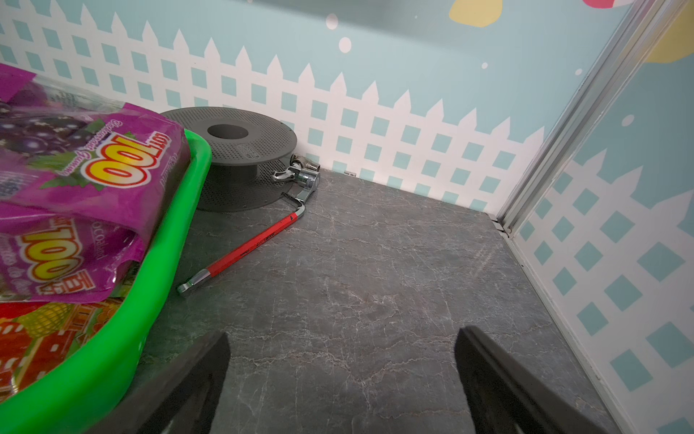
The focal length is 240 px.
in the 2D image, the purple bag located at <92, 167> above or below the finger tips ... above
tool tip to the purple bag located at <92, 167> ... 16.8 centimetres
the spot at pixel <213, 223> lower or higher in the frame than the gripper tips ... higher
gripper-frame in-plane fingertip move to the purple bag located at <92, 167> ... left 14.5 centimetres / up 4.6 centimetres
